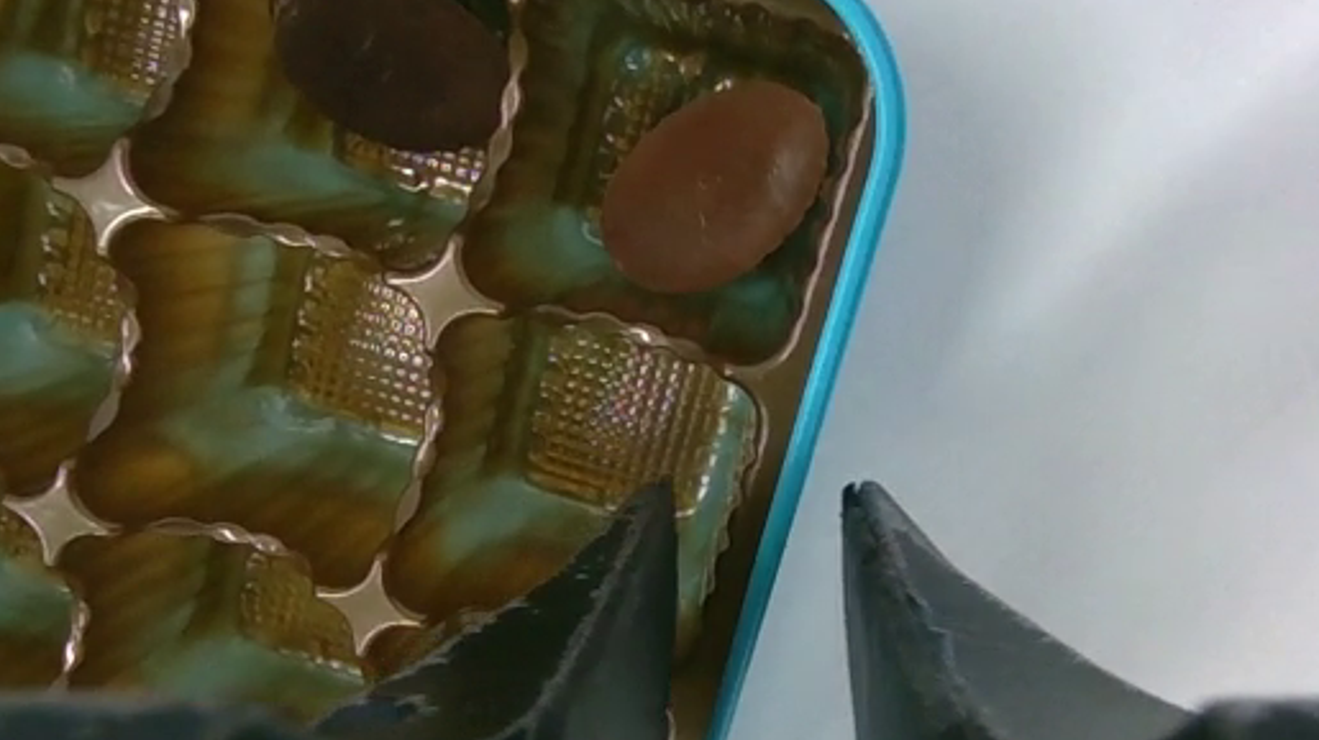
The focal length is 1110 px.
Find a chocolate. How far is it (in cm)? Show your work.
Position in the image: (715, 180)
Opposite edges: (617, 262), (818, 111)
Size in the image = sqrt((818 - 617)^2 + (262 - 111)^2) = 251 px
Real size ≈ 3.4 cm
Depth = focal length * real size / size in the image = 1110 * 3.4 / 251 = 15.0 cm
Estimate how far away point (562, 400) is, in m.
0.171
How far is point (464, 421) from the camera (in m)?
0.167
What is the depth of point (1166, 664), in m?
0.195
